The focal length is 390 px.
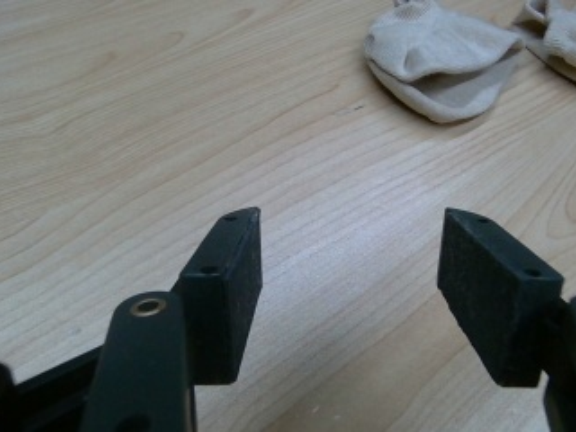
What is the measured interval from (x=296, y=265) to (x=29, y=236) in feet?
0.352

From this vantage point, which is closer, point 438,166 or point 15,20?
point 438,166

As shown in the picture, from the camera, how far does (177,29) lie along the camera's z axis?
245 mm

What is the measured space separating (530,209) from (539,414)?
0.085m

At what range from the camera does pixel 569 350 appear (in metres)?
0.060

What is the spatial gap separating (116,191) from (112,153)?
0.023 m

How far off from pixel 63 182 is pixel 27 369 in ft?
0.262

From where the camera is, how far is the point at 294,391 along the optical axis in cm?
12.7

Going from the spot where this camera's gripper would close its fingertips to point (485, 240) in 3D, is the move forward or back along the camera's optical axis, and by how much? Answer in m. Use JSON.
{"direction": "back", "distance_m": 0.033}

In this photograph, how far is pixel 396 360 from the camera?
131 mm

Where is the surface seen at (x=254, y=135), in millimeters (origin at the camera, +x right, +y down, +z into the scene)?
(-16, -39, 193)

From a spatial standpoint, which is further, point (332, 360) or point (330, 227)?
point (330, 227)

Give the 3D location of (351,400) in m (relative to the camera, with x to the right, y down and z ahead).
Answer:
(0.021, 0.060, 0.125)

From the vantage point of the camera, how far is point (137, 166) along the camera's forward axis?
0.182m

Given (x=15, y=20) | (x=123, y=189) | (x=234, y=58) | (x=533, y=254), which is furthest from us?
(x=15, y=20)

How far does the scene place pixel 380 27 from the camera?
0.211 m

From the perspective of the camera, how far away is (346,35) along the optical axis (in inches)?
9.53

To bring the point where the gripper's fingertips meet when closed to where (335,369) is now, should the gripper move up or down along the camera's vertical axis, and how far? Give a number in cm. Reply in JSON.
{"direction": "down", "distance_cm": 4.4}

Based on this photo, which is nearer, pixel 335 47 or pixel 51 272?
pixel 51 272

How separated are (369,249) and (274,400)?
0.067 meters

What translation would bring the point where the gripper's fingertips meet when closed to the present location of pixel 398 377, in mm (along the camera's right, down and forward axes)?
(20, 46, 16)

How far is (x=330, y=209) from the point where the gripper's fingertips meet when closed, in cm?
5.5

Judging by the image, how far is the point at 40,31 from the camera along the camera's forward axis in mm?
243

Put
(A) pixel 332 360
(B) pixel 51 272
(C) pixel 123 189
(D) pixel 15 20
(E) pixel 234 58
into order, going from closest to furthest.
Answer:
(A) pixel 332 360
(B) pixel 51 272
(C) pixel 123 189
(E) pixel 234 58
(D) pixel 15 20

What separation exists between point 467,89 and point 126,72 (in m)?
0.184

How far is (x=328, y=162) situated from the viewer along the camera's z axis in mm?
182

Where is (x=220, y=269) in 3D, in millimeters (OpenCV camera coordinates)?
(-13, 10, 75)
